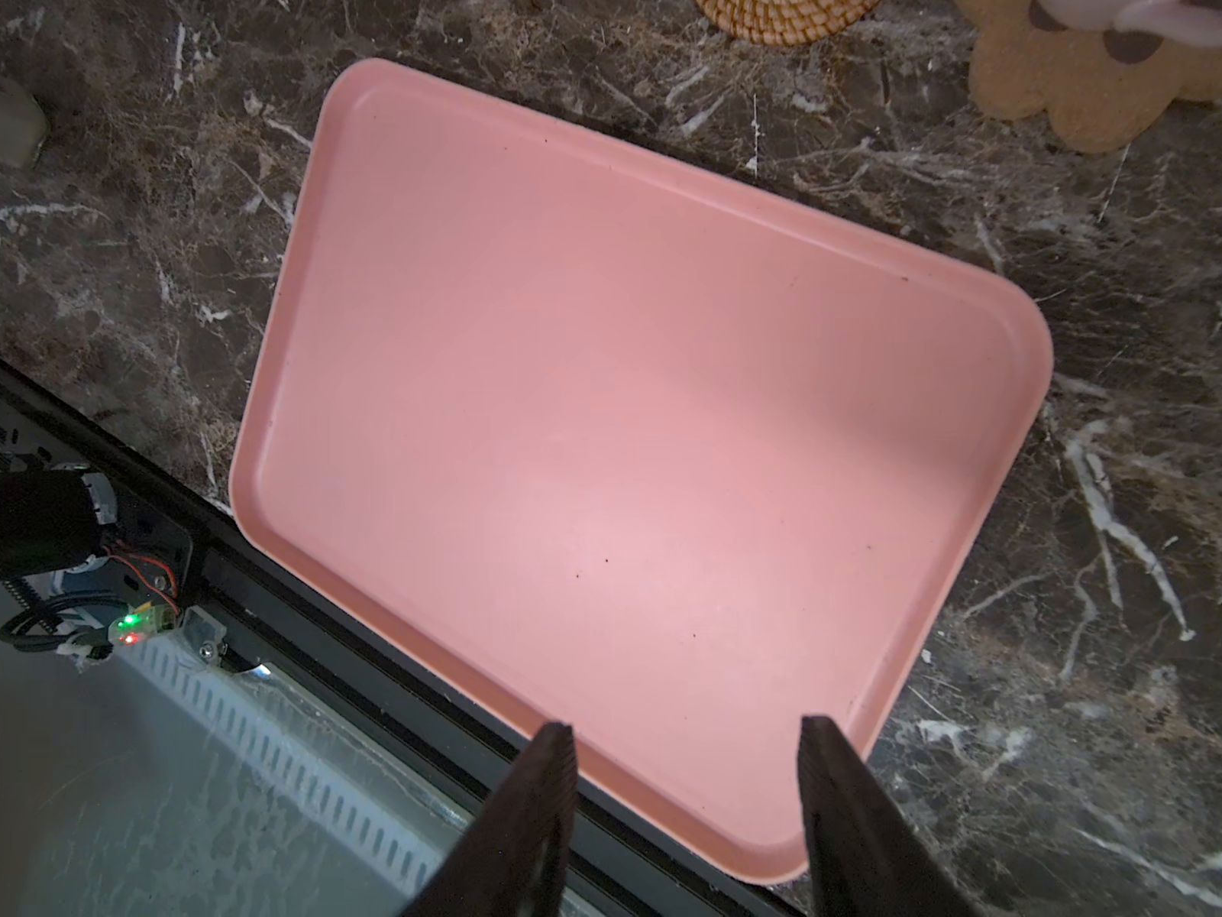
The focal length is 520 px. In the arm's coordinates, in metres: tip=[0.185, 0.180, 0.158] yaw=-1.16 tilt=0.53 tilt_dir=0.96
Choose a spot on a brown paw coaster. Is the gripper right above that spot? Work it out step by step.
Brown paw coaster: at (1103, 81)
Where the gripper would land: (776, 565)
Gap right in the image ≈ 0.121 m
Gap up in the image ≈ 0.178 m
Image right, in the arm's axes = (cos(yaw), sin(yaw)) = (cos(-1.16), sin(-1.16)) = (0.399, -0.917)
Image up, in the arm's axes = (-sin(yaw), cos(yaw)) = (0.917, 0.399)
Move = gap right * image right + gap up * image up = 0.121 * (0.399, -0.917) + 0.178 * (0.917, 0.399) = (0.212, -0.040) m
New position = tip + move = (0.185, 0.180) + (0.212, -0.040) = (0.397, 0.140) m
Distance to move = sqrt(0.212^2 + (-0.040)^2) = 0.216 m
Lined up (within 0.02 m)? 0.216 >= 0.02, so no
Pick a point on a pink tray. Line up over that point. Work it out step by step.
Pink tray: at (639, 418)
Where the gripper would land: (776, 565)
Gap right in the image ≈ -0.066 m
Gap up in the image ≈ 0.064 m
Image right, in the arm's axes = (cos(yaw), sin(yaw)) = (cos(-1.16), sin(-1.16)) = (0.399, -0.917)
Image up, in the arm's axes = (-sin(yaw), cos(yaw)) = (0.917, 0.399)
Move = gap right * image right + gap up * image up = -0.066 * (0.399, -0.917) + 0.064 * (0.917, 0.399) = (0.032, 0.086) m
New position = tip + move = (0.185, 0.180) + (0.032, 0.086) = (0.217, 0.266) m
Distance to move = sqrt(0.032^2 + 0.086^2) = 0.092 m
Lined up to begin with (within 0.02 m)? 0.092 >= 0.02, so no
